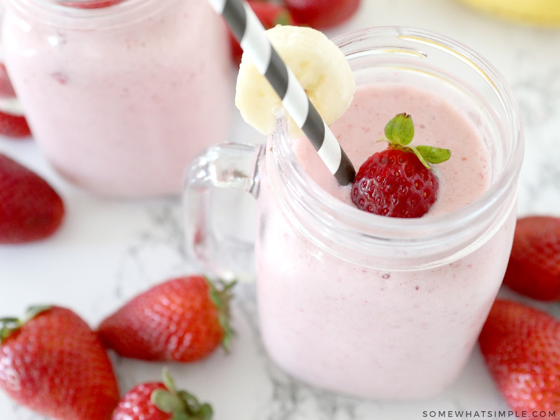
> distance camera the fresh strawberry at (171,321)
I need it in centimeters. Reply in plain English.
In this image, the depth of the fresh strawberry at (171,321) is roughly 34.5 centimeters.
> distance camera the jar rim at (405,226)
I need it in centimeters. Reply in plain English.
In this image, the depth of the jar rim at (405,226) is roughly 26.7 centimeters.
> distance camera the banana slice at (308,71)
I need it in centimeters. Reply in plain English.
In this image, the depth of the banana slice at (308,71) is roughly 27.4 centimeters.
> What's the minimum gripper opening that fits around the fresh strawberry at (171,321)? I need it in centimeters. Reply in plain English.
To grasp the fresh strawberry at (171,321), the gripper must open about 2.8 centimeters.
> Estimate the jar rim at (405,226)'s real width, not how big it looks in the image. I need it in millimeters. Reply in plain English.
From the image, the width of the jar rim at (405,226) is estimated at 68 millimeters.
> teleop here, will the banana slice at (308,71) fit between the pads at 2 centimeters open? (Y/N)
N.
